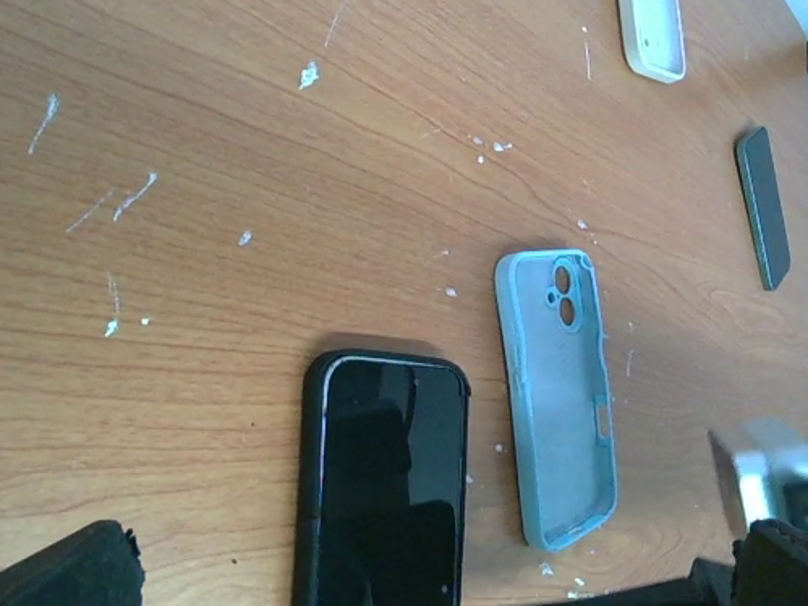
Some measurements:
How far to go forward till I'm level with the black case seen at <308, 511>?

approximately 4.0 inches

How far to go forward till I'm level with the light blue case seen at <552, 357>?

approximately 9.0 inches

How far to go forward till I'm level with the dark phone seen at <379, 524>?

approximately 4.4 inches

Where's the light blue case seen at <552, 357> relative to the claw, left or right?

right

Work out how far left or right the dark phone seen at <379, 524> is from the claw.

0.8 inches left

how much left or right till im lined up with the black case seen at <308, 511>

1.7 inches left

